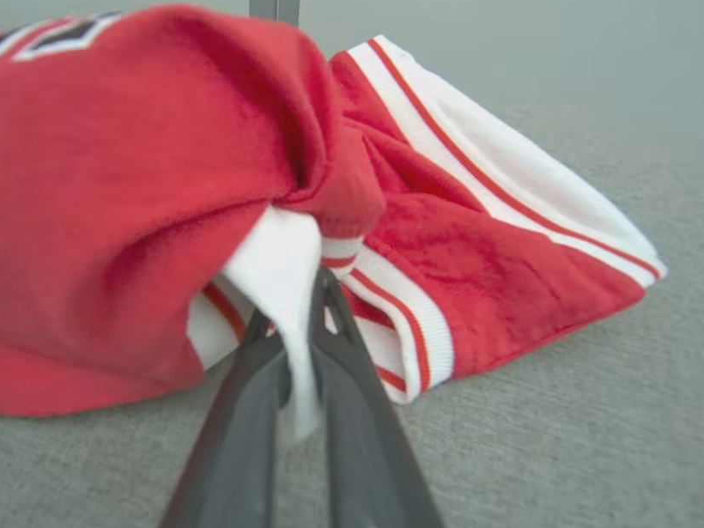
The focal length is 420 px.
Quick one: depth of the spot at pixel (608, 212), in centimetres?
16.1 centimetres, roughly.
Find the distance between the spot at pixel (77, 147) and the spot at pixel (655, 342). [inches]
My estimate is 7.5 inches.
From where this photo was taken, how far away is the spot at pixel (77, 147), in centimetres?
The spot at pixel (77, 147) sits about 6.8 centimetres away.
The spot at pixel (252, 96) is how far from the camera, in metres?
The camera is 0.079 metres from the spot at pixel (252, 96).
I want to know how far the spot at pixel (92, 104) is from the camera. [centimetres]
The depth is 6.7 centimetres.
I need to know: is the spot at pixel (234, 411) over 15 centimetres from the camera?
no
